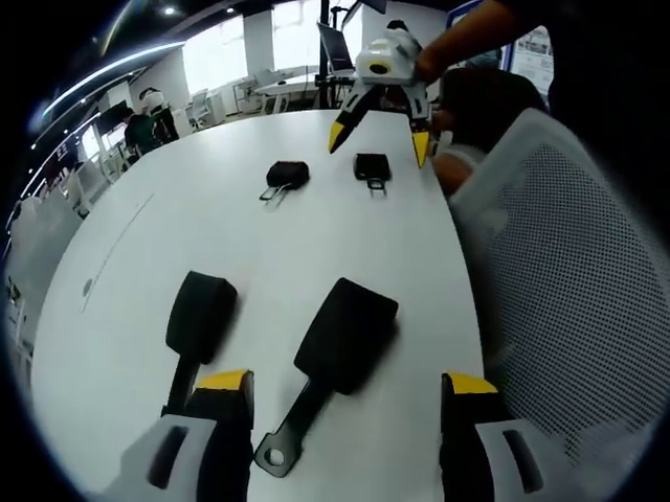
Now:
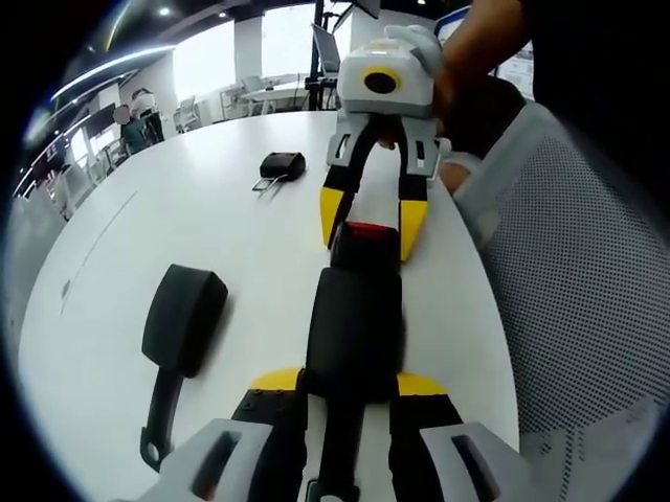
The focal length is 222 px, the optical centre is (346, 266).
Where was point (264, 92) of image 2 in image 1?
[276, 86]
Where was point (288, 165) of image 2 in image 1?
[292, 175]
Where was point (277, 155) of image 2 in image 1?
[282, 164]
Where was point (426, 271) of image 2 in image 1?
[412, 277]
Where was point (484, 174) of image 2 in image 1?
[483, 175]
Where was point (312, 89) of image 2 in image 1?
[322, 86]
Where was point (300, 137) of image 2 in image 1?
[308, 139]
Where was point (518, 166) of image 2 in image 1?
[513, 173]
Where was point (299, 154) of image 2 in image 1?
[303, 163]
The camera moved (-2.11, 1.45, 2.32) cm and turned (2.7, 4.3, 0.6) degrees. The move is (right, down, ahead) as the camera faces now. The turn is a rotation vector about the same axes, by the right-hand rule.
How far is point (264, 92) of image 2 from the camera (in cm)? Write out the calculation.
In image 1: (276, 86)
Lens distortion: too large to triangulate
Depth ~ 138.2 cm
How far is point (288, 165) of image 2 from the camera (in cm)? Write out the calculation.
In image 1: (292, 175)
Lens distortion: too large to triangulate
Depth ~ 24.1 cm
